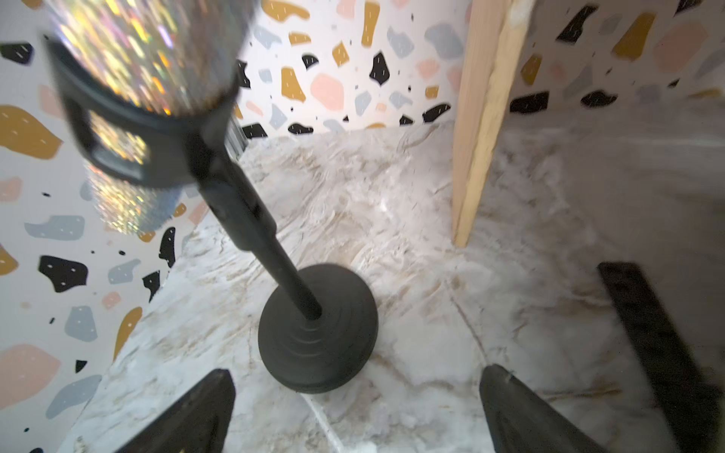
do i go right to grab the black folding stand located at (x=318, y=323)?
No.
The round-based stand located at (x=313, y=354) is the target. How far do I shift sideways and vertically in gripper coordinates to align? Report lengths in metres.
Left 0.036 metres, down 0.087 metres.
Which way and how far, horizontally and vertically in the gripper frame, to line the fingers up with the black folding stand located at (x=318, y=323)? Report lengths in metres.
Left 0.035 metres, down 0.075 metres.
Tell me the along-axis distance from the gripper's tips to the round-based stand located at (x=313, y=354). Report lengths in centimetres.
Approximately 8.3 centimetres.
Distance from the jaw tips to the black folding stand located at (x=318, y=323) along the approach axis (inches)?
Approximately 4.1 inches.
